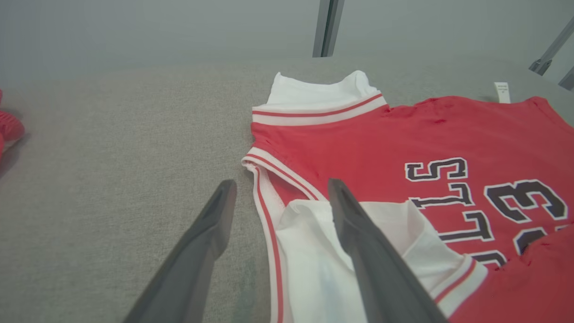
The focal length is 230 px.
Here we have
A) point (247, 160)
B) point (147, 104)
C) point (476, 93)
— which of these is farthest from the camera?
point (476, 93)

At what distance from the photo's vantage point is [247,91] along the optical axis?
310 millimetres

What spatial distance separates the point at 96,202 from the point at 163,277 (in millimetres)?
175

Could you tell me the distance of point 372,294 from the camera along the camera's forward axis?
0.207 feet

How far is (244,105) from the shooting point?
0.927 ft

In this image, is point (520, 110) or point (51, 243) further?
point (520, 110)

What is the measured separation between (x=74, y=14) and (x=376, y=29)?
0.790 meters

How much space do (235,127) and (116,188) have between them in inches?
4.76

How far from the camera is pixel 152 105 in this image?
0.278 meters

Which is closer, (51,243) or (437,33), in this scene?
(51,243)

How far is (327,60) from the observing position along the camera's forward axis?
40.4 centimetres

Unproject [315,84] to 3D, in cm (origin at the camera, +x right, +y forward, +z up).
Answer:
(3.9, 31.1, 10.3)

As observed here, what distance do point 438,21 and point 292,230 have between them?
2.901 ft

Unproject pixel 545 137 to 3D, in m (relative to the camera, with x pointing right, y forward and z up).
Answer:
(0.319, 0.273, 0.030)

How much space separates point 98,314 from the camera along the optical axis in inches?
5.53

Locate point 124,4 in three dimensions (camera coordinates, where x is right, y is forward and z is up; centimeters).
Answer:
(-36.9, 49.9, 35.8)

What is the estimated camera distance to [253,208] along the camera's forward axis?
19.1 cm

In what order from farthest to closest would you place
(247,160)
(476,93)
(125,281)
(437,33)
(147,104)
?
(437,33)
(476,93)
(147,104)
(247,160)
(125,281)

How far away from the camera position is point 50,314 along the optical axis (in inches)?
5.40

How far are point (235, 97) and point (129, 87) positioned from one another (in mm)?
152

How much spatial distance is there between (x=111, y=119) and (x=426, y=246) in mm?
325

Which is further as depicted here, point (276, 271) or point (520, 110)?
point (520, 110)

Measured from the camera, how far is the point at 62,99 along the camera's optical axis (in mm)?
290
